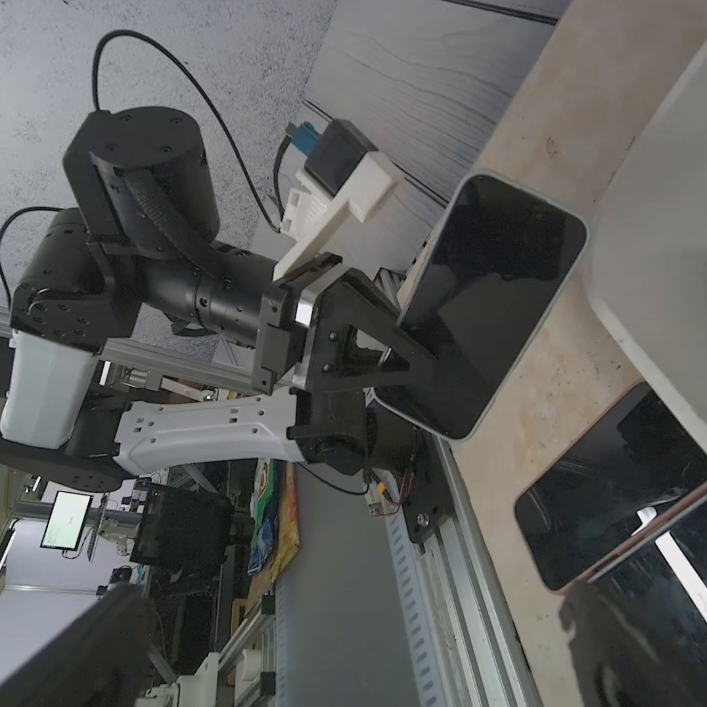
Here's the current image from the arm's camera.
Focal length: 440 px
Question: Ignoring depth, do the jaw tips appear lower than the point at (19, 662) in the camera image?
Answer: No.

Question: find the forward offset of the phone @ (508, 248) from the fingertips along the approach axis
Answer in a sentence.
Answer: The gripper's remaining advance to be level with the phone @ (508, 248) is 17.5 centimeters.

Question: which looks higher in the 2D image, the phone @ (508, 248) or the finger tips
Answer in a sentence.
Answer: In the 2D image, the phone @ (508, 248) appears higher than the finger tips.

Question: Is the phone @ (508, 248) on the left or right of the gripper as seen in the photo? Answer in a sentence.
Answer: Relative to my fingers, the phone @ (508, 248) is on my right.

